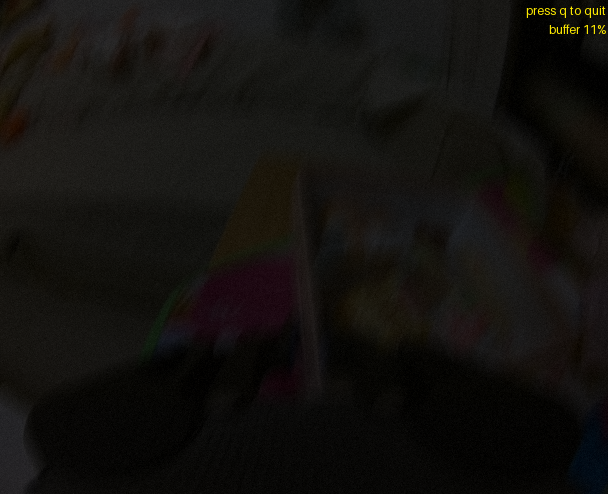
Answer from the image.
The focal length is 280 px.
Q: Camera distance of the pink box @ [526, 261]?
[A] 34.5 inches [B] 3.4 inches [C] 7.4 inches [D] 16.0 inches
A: C
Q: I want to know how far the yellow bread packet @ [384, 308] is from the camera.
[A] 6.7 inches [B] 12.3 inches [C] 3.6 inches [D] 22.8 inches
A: A
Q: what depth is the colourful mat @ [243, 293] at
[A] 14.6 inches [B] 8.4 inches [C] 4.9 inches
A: B
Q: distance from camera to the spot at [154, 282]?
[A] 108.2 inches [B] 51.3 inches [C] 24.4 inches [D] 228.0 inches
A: C
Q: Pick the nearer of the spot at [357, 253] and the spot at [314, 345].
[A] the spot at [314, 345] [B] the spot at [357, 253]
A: A
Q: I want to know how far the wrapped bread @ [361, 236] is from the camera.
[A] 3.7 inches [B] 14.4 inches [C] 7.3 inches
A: C
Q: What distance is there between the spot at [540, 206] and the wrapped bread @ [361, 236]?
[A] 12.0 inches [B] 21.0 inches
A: B
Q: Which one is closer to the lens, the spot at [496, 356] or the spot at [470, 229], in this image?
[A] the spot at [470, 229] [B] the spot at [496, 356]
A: B
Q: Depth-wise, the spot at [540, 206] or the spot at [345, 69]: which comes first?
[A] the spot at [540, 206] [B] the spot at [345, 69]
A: A
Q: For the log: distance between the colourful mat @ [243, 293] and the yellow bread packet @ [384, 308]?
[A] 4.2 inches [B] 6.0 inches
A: A
